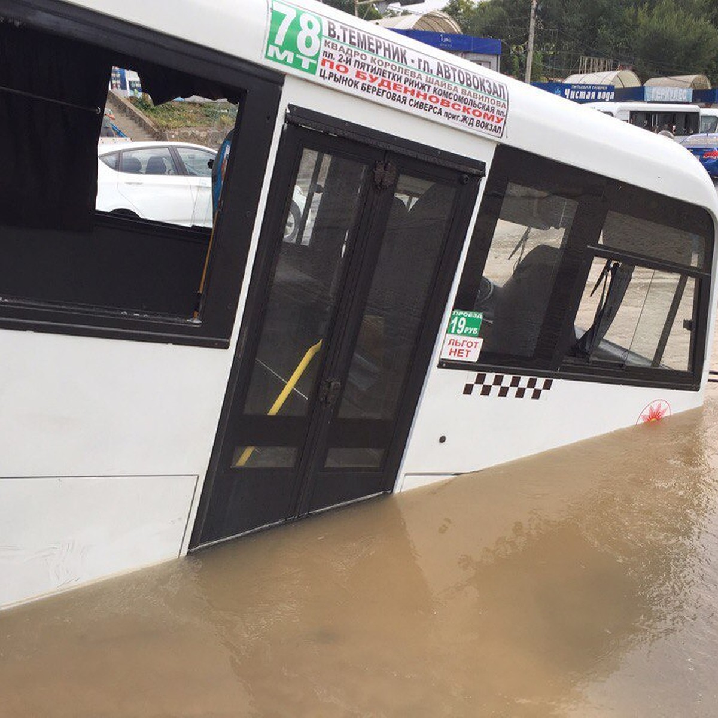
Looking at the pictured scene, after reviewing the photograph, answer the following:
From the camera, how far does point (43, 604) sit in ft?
10.8

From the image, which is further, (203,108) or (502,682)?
(203,108)

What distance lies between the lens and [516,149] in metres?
4.13

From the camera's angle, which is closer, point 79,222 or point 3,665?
point 3,665

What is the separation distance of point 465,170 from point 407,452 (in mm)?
1535

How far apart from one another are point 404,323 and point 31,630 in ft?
7.12

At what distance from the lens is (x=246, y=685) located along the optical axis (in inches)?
123

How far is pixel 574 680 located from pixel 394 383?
1.63 meters

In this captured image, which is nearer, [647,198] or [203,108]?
[647,198]

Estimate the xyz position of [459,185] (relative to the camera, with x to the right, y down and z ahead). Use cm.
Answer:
(50, -86, 397)

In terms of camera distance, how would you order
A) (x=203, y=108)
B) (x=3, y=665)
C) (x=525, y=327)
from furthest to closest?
(x=203, y=108) > (x=525, y=327) > (x=3, y=665)

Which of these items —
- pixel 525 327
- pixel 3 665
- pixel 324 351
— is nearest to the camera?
pixel 3 665

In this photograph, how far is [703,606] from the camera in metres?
3.94

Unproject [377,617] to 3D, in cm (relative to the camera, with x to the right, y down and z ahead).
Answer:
(8, 118, 364)

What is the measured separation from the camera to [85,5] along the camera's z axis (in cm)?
271

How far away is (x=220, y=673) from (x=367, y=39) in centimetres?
271

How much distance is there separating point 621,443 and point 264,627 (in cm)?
295

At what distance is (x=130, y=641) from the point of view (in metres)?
3.23

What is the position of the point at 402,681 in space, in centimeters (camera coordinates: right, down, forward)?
(18, 132, 326)

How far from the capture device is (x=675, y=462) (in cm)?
532

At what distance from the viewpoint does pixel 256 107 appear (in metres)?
3.19

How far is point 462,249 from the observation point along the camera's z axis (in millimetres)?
4109

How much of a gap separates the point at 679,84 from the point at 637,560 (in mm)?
42446
